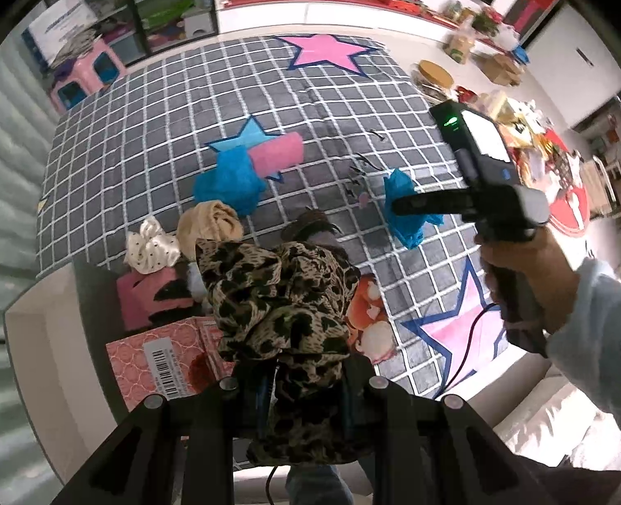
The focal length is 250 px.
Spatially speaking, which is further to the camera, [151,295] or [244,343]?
[151,295]

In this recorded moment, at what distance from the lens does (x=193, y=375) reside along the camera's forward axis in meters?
0.127

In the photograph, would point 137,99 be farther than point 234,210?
Yes

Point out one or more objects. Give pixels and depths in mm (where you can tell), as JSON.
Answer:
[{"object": "dotted white scrunchie", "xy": [150, 246], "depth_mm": 221}, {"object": "leopard-print cloth", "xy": [280, 304], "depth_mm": 88}, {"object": "beige cloth", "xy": [210, 224], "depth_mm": 240}, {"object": "pink roll", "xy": [276, 156], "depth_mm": 297}, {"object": "white bin", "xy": [41, 341]}]

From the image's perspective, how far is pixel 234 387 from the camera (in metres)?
0.074

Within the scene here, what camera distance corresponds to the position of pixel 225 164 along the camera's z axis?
24.9 cm

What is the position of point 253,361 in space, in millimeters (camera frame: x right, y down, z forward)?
(-22, 41, 89)

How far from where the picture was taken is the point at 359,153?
355mm

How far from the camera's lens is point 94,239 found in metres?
0.268

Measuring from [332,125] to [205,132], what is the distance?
0.195 meters

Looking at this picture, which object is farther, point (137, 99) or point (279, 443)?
point (137, 99)

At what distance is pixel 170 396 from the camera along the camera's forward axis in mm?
121

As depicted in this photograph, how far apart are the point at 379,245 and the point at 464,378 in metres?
0.243

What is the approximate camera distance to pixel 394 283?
31.5 cm

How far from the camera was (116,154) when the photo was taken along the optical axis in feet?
0.992

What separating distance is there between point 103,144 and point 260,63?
12.83 inches

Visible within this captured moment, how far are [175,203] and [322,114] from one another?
25.9cm

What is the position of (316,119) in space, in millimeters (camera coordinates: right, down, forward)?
(11, -209, 359)
